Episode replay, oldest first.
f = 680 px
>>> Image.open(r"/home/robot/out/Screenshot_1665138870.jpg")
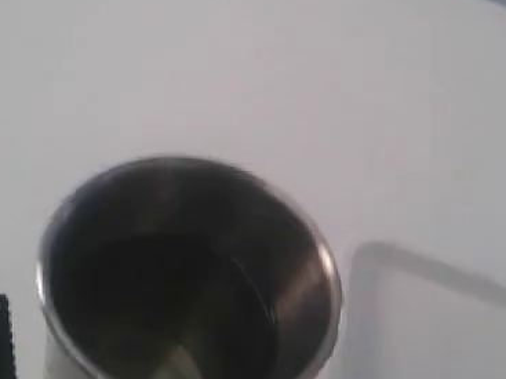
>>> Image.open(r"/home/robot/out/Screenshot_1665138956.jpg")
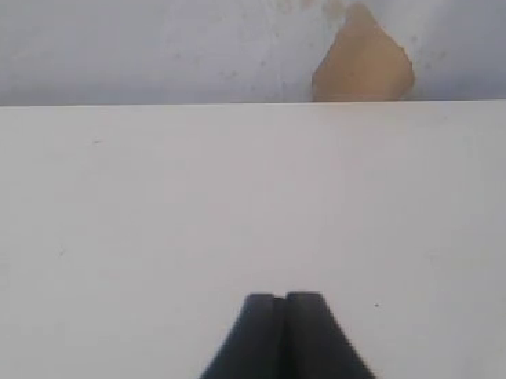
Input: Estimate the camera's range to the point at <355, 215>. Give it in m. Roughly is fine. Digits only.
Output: 0.53
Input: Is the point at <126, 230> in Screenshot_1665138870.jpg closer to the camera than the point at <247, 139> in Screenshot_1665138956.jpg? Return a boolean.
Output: True
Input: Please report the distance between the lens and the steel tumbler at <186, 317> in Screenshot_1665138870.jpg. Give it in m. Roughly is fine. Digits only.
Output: 0.27
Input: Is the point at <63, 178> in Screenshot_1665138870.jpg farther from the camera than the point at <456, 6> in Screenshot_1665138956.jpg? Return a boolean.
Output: False
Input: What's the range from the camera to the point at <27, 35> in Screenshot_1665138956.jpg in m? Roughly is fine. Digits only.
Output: 0.75
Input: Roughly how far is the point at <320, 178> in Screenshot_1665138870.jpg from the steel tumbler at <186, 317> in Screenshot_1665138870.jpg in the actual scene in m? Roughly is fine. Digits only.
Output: 0.17
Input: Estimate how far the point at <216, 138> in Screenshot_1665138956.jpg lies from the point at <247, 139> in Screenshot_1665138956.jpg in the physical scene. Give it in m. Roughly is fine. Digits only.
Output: 0.03
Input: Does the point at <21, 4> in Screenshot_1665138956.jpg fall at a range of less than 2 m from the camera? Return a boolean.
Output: True
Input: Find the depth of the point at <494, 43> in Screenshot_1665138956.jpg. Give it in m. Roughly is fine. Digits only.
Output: 0.71
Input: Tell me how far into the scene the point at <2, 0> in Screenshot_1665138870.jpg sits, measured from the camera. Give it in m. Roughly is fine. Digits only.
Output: 0.42
